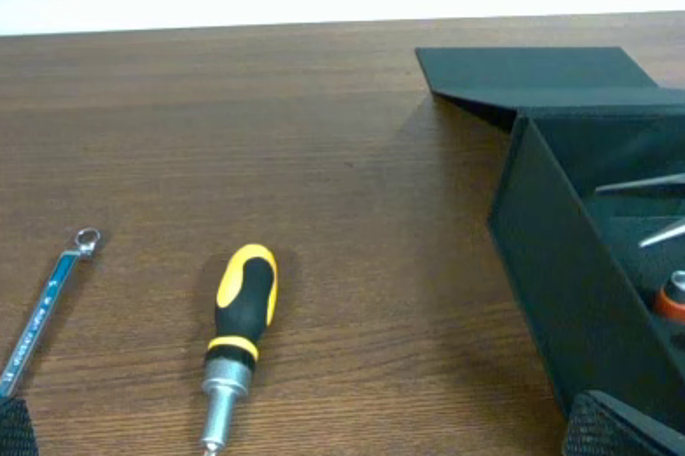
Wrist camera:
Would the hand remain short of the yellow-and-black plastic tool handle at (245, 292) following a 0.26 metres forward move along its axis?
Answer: no
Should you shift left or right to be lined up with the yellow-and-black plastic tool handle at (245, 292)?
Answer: left
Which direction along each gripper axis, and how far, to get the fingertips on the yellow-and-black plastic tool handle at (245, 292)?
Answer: left 0.028 metres; down 0.082 metres; forward 0.168 metres
